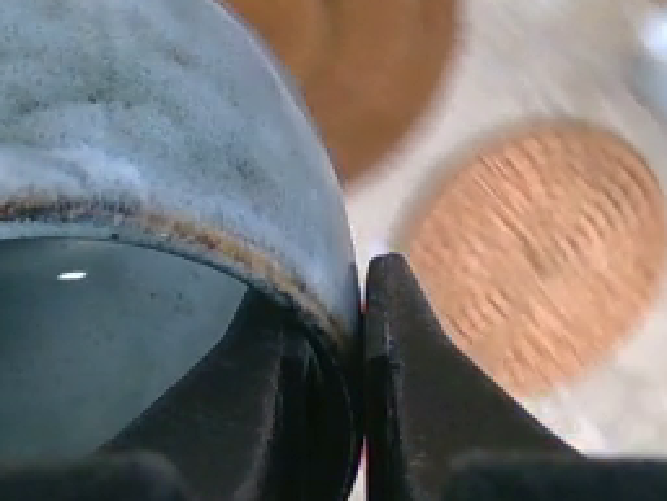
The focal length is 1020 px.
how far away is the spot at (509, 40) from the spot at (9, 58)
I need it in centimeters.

Roughly 22.4cm.

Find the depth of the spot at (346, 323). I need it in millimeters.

About 114mm.

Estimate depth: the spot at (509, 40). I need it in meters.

Roughly 0.303m from the viewpoint.

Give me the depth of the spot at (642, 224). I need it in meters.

That's 0.344m.

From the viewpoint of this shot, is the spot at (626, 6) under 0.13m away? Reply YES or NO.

NO

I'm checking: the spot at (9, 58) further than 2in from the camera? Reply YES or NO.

YES

